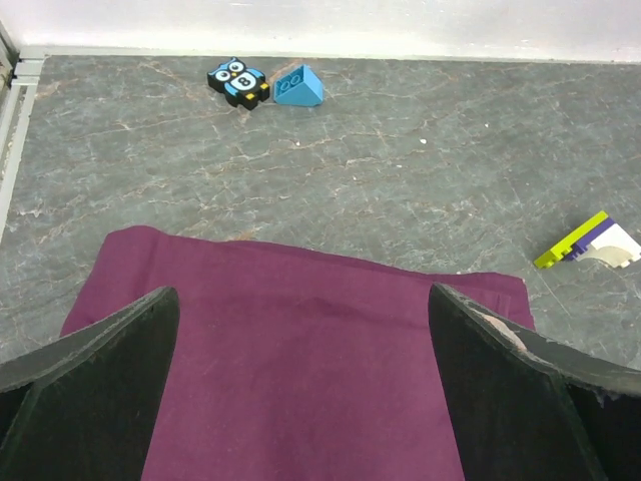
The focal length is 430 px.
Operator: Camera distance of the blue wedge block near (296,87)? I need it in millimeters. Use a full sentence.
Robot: In camera coordinates, the blue wedge block near (296,87) has a depth of 521 millimeters.
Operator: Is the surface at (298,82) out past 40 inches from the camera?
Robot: no
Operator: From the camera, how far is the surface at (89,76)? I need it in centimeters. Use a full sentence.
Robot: The camera is separated from the surface at (89,76) by 52.0 centimeters.
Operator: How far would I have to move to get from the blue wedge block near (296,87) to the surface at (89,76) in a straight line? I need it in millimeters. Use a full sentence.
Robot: The blue wedge block near (296,87) and the surface at (89,76) are 256 millimeters apart.
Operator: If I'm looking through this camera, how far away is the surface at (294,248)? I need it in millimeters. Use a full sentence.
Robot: Looking through the camera, the surface at (294,248) is about 376 millimeters away.
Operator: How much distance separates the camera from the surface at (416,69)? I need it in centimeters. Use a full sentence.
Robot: The surface at (416,69) appears at a camera distance of 60.7 centimeters.
